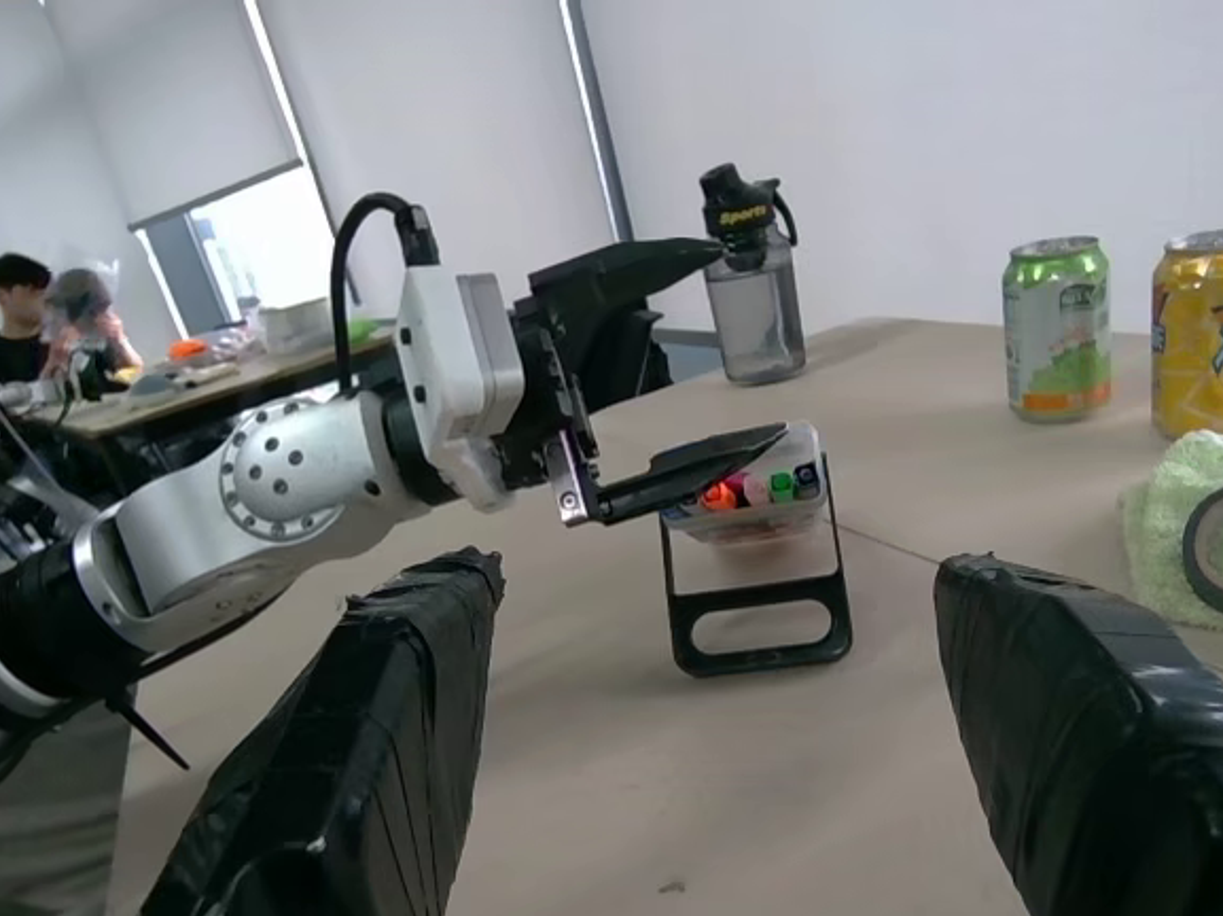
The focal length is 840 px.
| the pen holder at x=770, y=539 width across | 8cm |
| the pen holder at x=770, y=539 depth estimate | 37cm |
